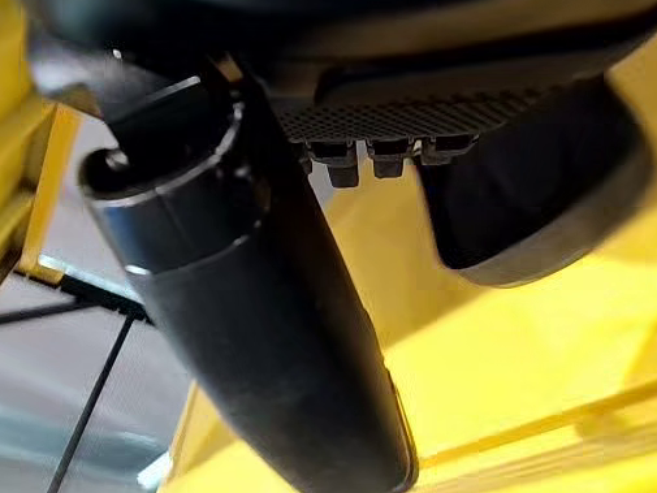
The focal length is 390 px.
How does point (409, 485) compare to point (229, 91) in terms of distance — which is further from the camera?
point (409, 485)

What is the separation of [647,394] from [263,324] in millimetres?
226

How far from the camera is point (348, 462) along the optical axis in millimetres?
82

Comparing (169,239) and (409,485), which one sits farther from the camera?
(409,485)

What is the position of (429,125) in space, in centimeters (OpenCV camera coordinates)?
(1.8, -2.2, 7.2)

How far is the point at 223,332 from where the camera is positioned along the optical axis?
0.204ft

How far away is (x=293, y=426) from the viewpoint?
7.4 centimetres

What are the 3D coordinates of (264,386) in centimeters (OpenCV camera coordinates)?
(-1.1, 2.5, 6.8)

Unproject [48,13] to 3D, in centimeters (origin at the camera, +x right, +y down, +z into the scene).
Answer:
(-3.2, -2.7, 5.0)

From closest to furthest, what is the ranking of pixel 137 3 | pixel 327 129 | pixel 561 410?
pixel 137 3
pixel 327 129
pixel 561 410

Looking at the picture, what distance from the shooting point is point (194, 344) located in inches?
2.48

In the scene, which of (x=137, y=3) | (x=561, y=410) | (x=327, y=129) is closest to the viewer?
(x=137, y=3)

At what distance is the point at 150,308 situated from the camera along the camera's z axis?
0.204 feet

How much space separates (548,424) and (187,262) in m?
0.251

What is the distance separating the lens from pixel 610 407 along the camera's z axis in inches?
7.87

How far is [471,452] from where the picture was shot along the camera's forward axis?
260 mm

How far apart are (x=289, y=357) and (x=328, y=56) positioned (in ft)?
0.150

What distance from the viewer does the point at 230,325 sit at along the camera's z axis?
0.062 meters

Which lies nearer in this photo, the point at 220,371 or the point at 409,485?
the point at 220,371

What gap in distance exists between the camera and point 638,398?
0.191 meters

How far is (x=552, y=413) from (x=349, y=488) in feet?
0.646

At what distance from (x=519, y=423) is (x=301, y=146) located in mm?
237
